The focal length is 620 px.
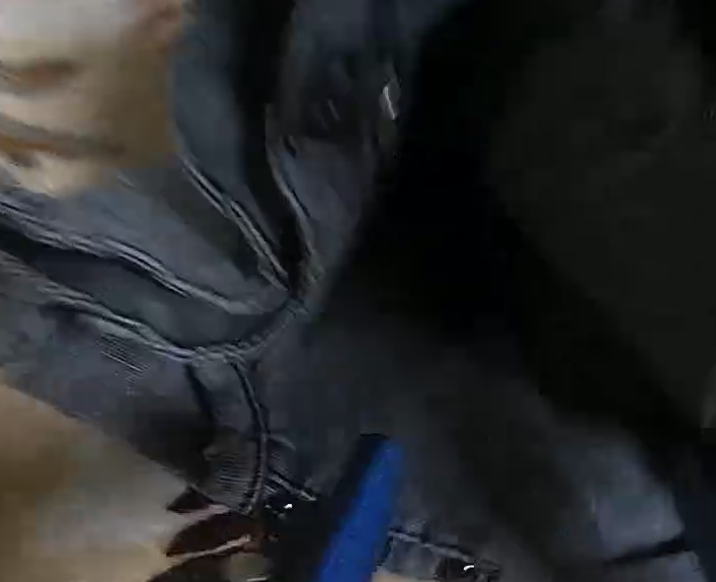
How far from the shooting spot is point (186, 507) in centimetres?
18.6

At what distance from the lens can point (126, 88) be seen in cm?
24.8

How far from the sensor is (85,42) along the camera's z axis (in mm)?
250

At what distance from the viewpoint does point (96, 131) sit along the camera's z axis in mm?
235

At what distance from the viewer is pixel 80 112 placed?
0.236 metres

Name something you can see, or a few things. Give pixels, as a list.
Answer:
- pants (138, 309)

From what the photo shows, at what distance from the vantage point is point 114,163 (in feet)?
0.762

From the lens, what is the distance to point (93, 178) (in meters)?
0.227

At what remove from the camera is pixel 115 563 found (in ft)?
0.569
